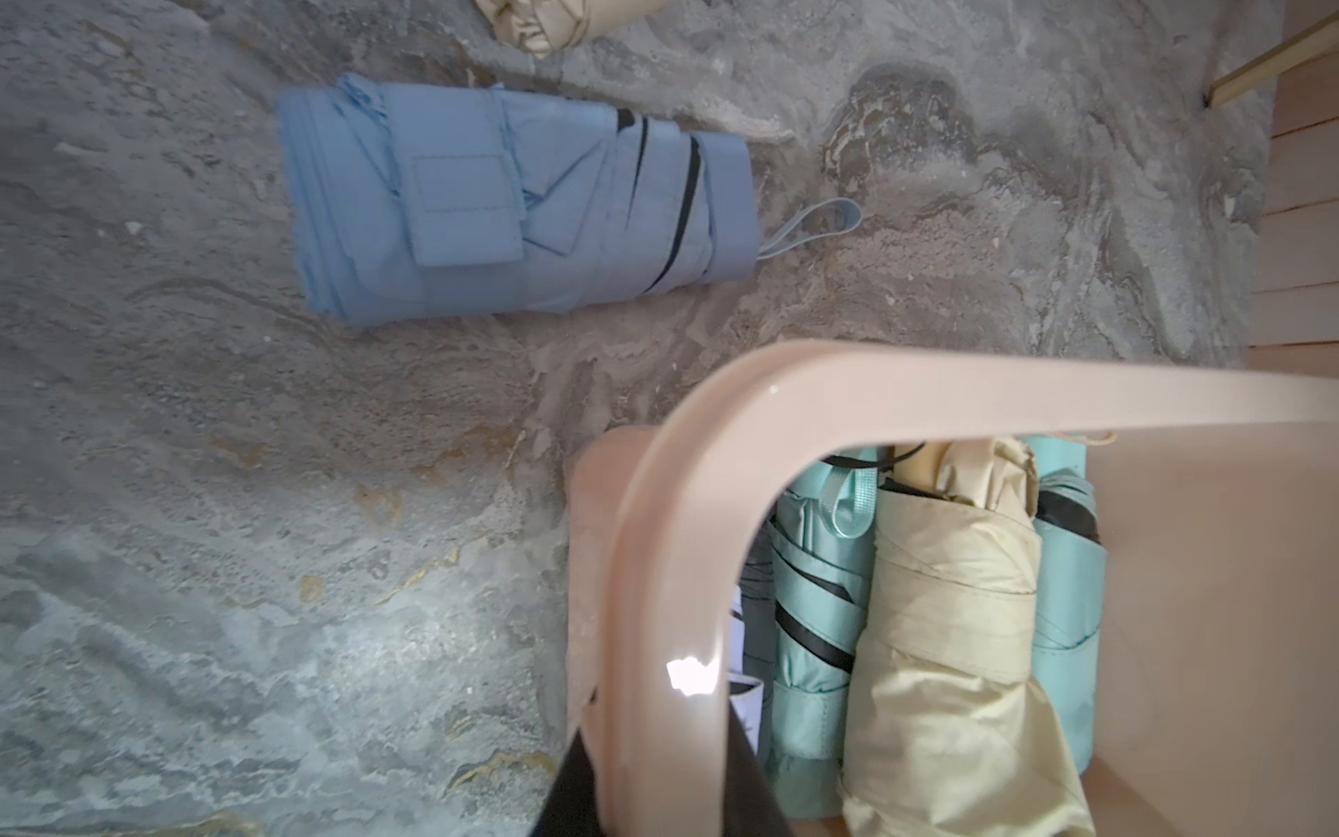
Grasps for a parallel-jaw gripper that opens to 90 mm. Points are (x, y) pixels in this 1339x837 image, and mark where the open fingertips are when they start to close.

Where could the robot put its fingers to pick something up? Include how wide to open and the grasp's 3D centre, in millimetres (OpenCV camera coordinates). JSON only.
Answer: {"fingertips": [[506, 350], [598, 96]], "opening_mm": 90, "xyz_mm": [-36, -67, 162]}

